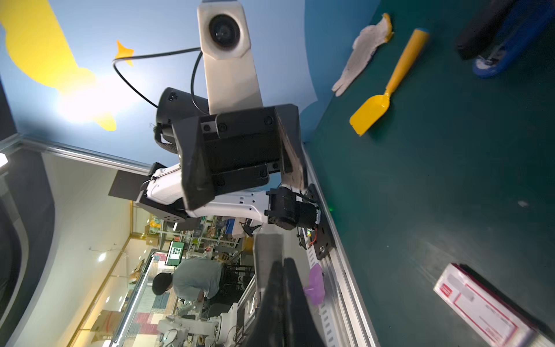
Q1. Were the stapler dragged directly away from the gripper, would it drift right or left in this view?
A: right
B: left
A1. A

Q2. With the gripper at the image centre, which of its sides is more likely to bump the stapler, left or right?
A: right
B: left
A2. A

